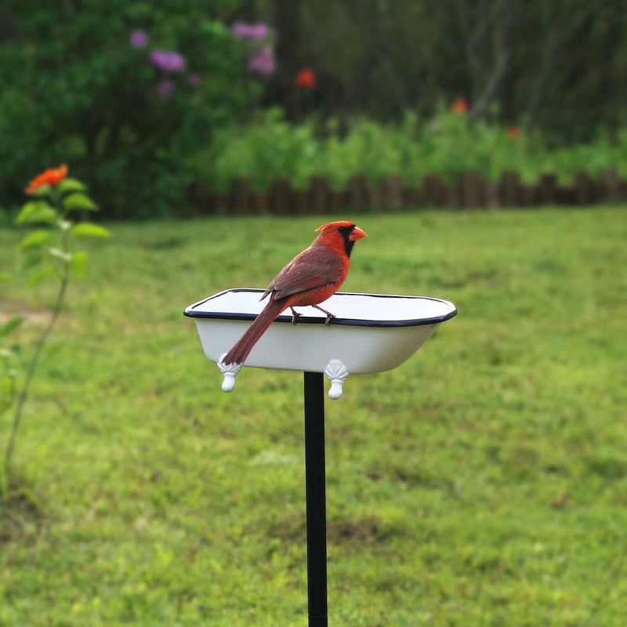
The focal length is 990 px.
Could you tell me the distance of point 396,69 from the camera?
50.2ft

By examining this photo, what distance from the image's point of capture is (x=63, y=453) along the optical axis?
4367 millimetres

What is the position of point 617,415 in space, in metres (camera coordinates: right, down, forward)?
(1.50, 0.50, 4.87)

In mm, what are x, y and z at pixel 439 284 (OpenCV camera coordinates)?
(851, -194, 6688)

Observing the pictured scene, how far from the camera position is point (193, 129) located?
30.2 feet

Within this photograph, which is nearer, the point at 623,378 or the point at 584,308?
the point at 623,378

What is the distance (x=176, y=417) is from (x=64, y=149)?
520 cm

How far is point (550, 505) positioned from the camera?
13.6 ft

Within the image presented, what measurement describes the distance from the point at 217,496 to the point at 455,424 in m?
1.28

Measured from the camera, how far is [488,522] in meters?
3.99

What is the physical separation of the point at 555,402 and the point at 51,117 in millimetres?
5654

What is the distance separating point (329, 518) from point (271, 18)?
12.3 m

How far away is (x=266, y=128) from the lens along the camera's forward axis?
36.2ft

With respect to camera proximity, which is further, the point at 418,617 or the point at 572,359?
the point at 572,359

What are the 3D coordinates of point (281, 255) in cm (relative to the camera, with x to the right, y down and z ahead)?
(-23, -43, 720)

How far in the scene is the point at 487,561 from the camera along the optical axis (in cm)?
375

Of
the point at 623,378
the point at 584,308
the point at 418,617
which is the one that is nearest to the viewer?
the point at 418,617

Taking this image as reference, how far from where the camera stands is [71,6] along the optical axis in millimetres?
9117

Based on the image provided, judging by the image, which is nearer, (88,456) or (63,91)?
(88,456)

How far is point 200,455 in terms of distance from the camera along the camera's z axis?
438 centimetres

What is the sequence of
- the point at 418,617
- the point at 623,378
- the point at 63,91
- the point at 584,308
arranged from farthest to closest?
the point at 63,91 > the point at 584,308 > the point at 623,378 > the point at 418,617

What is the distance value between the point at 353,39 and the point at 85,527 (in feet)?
42.1

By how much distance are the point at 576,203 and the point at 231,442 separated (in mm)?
6531
